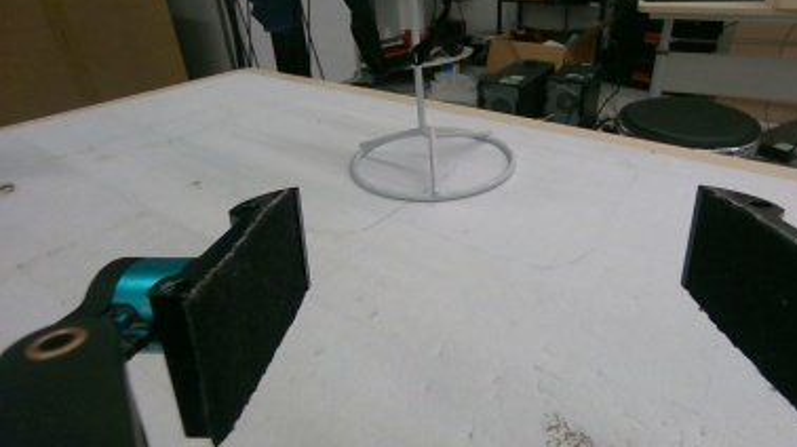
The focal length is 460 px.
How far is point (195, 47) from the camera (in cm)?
231.5
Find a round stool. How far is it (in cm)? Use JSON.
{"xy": [694, 123], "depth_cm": 106.5}
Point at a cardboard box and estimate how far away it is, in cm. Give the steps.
Position in the image: (559, 47)
Endpoints: (489, 51), (596, 45)
Apparent size = √((596 - 489)² + (51 - 45)²) = 107 px
Actual size ≈ 63.2 cm
Distance = focal length · actual size / apparent size = 460 · 63.2 / 107 = 271.7 cm
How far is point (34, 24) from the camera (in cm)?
158.6
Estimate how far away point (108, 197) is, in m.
0.35
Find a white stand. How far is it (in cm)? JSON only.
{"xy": [429, 195], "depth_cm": 33.9}
